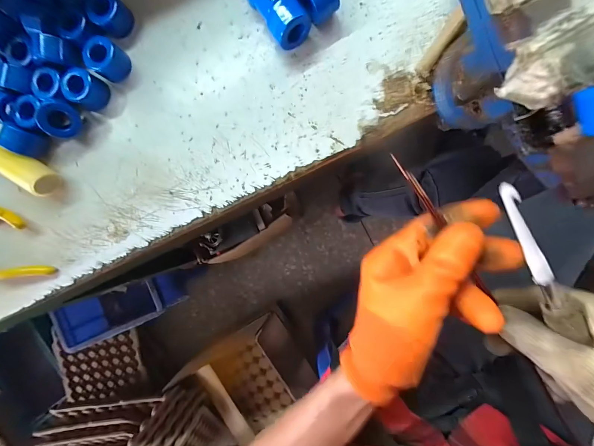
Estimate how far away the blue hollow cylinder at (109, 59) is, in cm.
22.7
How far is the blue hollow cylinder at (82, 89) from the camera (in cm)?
23.1
